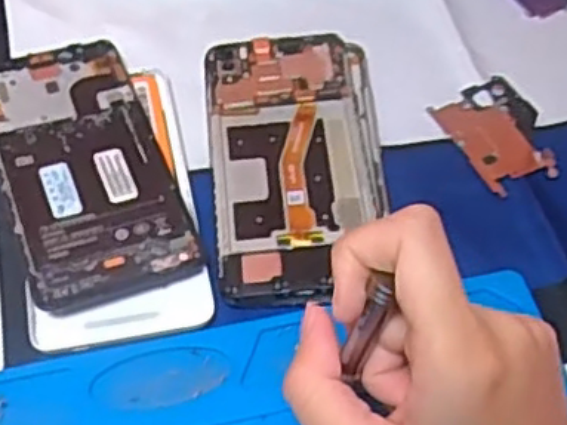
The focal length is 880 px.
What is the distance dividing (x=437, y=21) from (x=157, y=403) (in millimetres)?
256

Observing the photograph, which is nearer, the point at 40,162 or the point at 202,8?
the point at 40,162

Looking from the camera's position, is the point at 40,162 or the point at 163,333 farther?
the point at 40,162

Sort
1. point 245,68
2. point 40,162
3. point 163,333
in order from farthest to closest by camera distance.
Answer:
point 245,68 > point 40,162 > point 163,333

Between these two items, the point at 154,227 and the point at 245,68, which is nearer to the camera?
the point at 154,227

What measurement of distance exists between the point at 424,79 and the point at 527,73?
5.4 centimetres

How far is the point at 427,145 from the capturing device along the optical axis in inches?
16.98

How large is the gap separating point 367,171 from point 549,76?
12.2 cm

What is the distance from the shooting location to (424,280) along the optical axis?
0.236m

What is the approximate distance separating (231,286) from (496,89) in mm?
177

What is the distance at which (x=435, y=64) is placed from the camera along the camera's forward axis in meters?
0.463

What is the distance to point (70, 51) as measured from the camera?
17.51 inches

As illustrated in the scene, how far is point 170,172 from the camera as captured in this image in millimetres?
406

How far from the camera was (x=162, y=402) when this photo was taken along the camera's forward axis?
0.347 metres

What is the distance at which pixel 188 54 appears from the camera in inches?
18.09

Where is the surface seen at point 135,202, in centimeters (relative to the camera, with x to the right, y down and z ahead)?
(-6.6, -0.5, 38.9)

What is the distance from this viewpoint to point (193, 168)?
1.359 feet

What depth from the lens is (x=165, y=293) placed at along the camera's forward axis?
37.3 centimetres

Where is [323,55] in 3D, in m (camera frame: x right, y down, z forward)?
(0.020, -0.078, 0.444)

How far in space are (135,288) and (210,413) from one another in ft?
0.204

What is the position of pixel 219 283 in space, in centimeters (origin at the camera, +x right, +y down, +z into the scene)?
(-2.7, 3.0, 37.1)

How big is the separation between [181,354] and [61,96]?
15.0 cm

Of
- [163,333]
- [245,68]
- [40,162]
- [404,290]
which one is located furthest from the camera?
[245,68]
